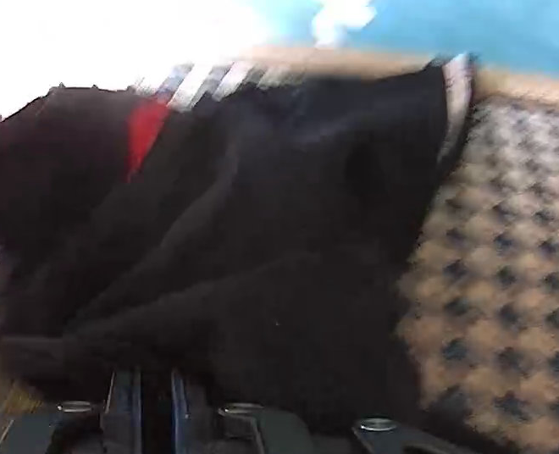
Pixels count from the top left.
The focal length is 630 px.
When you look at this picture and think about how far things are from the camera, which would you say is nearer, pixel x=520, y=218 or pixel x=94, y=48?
Pixel x=520, y=218 is the nearer one.
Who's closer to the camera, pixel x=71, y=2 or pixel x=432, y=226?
Closer: pixel x=432, y=226
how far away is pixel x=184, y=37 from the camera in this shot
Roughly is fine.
Approximately 43 cm.
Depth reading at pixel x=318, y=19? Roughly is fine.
Close to 42 cm.
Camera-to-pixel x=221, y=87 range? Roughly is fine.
Close to 39 cm.
